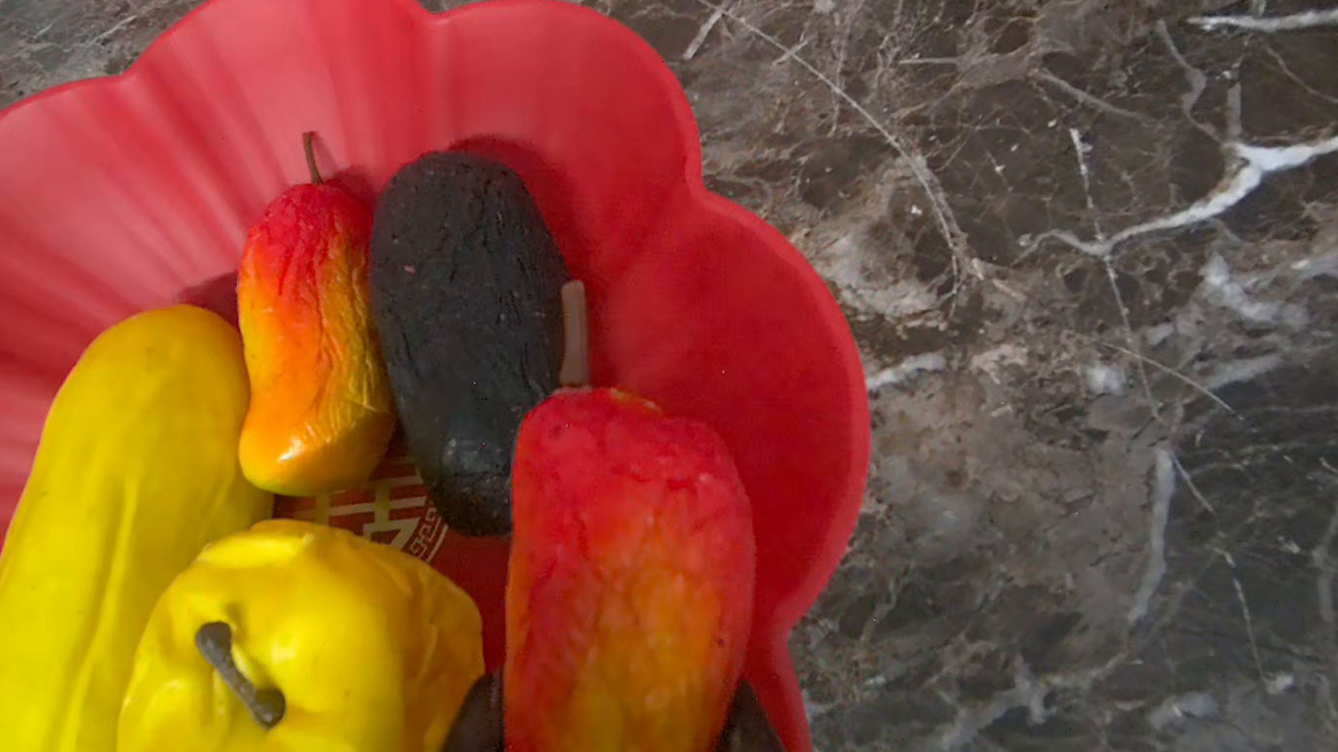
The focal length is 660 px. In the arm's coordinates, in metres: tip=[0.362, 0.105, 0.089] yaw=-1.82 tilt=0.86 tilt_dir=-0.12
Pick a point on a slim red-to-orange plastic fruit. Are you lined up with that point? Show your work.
Slim red-to-orange plastic fruit: pixel (633, 517)
Spot straight below the gripper: (596, 705)
Offset right in the image ≈ 0.008 m
Offset up in the image ≈ 0.021 m
Image right, in the arm's axes = (cos(yaw), sin(yaw)) = (cos(-1.82), sin(-1.82)) = (-0.247, -0.969)
Image up, in the arm's axes = (-sin(yaw), cos(yaw)) = (0.969, -0.247)
Move = offset right × image right + offset up × image up = 0.008 × (-0.247, -0.969) + 0.021 × (0.969, -0.247) = (0.018, -0.013) m
New position = tip + move = (0.362, 0.105) + (0.018, -0.013) = (0.380, 0.092) m
Distance to move = √(0.018² + (-0.013)²) = 0.022 m
Lined up (within 0.02 m)? 0.022 ≥ 0.02, so no
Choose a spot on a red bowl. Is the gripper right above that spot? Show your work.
Red bowl: pixel (83, 215)
Spot straight below the gripper: (596, 705)
Offset right in the image ≈ -0.151 m
Offset up in the image ≈ 0.110 m
Image right, in the arm's axes = (cos(yaw), sin(yaw)) = (cos(-1.82), sin(-1.82)) = (-0.247, -0.969)
Image up, in the arm's axes = (-sin(yaw), cos(yaw)) = (0.969, -0.247)
Move = offset right × image right + offset up × image up = -0.151 × (-0.247, -0.969) + 0.110 × (0.969, -0.247) = (0.144, 0.119) m
New position = tip + move = (0.362, 0.105) + (0.144, 0.119) = (0.506, 0.224) m
Distance to move = √(0.144² + 0.119²) = 0.187 m
Lined up (within 0.02 m)? 0.187 ≥ 0.02, so no
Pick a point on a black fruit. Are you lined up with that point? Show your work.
Black fruit: pixel (469, 275)
Spot straight below the gripper: (596, 705)
Offset right in the image ≈ -0.033 m
Offset up in the image ≈ 0.078 m
Image right, in the arm's axes = (cos(yaw), sin(yaw)) = (cos(-1.82), sin(-1.82)) = (-0.247, -0.969)
Image up, in the arm's axes = (-sin(yaw), cos(yaw)) = (0.969, -0.247)
Move = offset right × image right + offset up × image up = -0.033 × (-0.247, -0.969) + 0.078 × (0.969, -0.247) = (0.084, 0.013) m
New position = tip + move = (0.362, 0.105) + (0.084, 0.013) = (0.446, 0.118) m
Distance to move = √(0.084² + 0.013²) = 0.085 m
Lined up (within 0.02 m)? 0.085 ≥ 0.02, so no
